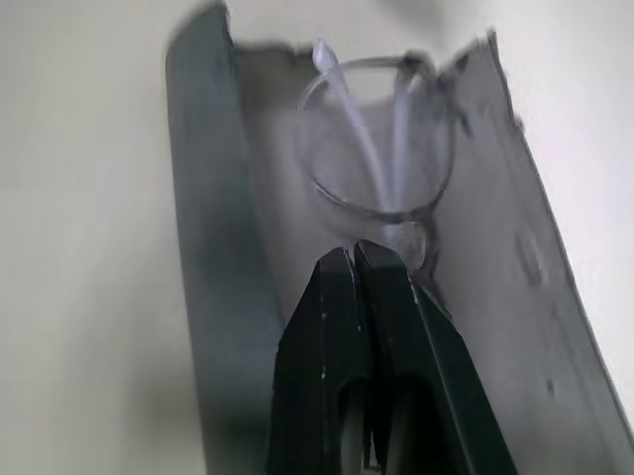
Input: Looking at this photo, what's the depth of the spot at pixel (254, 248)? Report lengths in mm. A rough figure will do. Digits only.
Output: 92
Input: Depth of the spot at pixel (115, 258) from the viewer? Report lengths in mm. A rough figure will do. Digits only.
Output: 103
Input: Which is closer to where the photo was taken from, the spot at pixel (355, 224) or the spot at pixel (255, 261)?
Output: spot at pixel (255, 261)
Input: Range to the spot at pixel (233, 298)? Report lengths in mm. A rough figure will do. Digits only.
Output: 90
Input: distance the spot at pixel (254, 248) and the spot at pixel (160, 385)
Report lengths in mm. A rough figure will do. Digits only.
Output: 42
